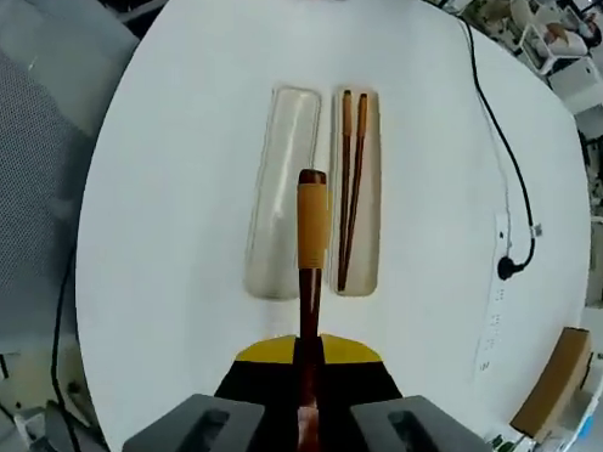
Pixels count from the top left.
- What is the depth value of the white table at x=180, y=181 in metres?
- Approximately 0.250 m
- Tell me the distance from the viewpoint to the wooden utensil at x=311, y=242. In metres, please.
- Approximately 0.130 m
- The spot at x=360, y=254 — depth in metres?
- Approximately 0.269 m
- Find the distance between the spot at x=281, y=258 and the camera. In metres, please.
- Approximately 0.261 m
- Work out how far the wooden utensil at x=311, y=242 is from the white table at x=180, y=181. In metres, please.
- Approximately 0.188 m
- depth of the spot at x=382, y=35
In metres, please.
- Approximately 0.308 m
